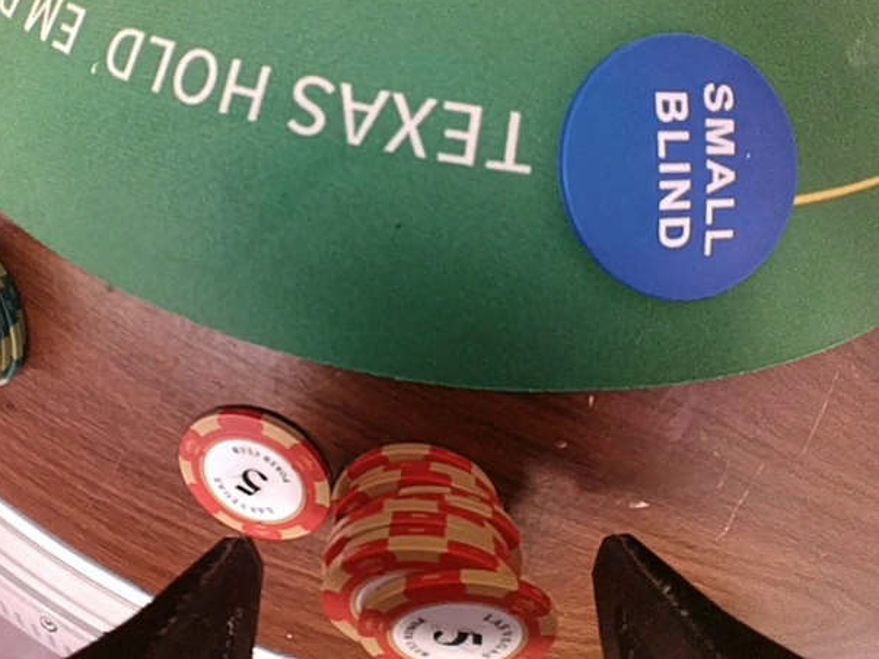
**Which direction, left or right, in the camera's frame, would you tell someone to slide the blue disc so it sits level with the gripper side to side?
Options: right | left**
left

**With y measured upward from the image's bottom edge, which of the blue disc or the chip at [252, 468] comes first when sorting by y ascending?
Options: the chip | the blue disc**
the chip

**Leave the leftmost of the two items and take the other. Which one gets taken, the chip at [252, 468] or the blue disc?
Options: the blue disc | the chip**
the blue disc

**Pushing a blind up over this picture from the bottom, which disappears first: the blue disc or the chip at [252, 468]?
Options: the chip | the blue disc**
the chip

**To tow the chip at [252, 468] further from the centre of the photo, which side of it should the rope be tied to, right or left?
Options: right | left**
left

